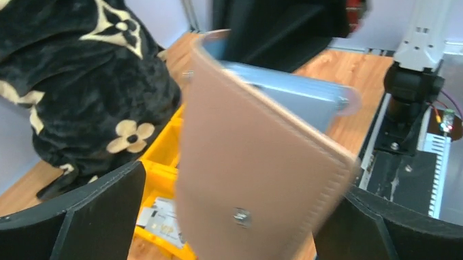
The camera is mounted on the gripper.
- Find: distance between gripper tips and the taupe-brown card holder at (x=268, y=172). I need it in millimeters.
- About 48 mm from the taupe-brown card holder at (x=268, y=172).
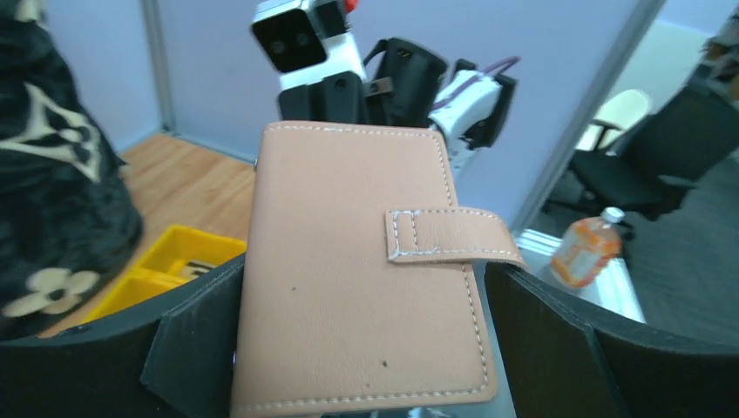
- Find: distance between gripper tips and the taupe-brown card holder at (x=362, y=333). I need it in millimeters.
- About 47 mm from the taupe-brown card holder at (x=362, y=333).
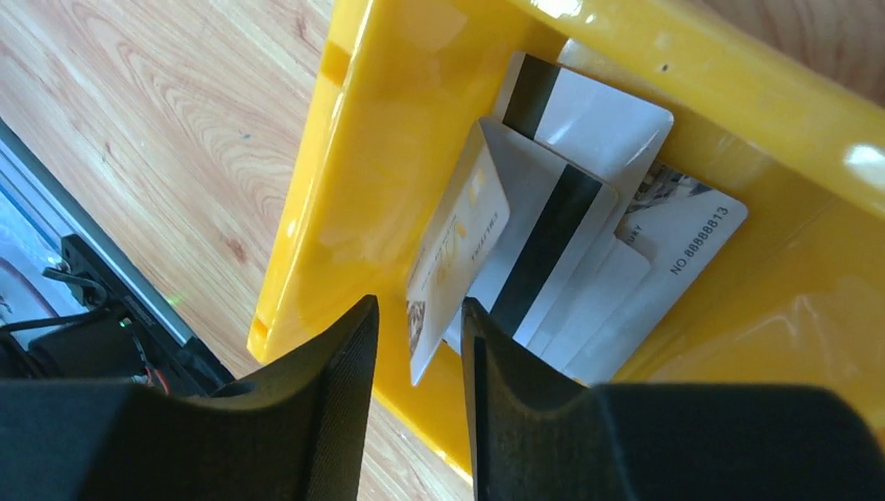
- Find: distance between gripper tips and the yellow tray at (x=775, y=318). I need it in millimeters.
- About 107 mm from the yellow tray at (x=775, y=318).
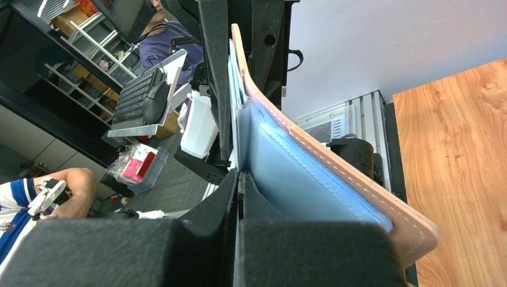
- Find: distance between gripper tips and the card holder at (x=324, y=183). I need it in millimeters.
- About 64 mm from the card holder at (x=324, y=183).
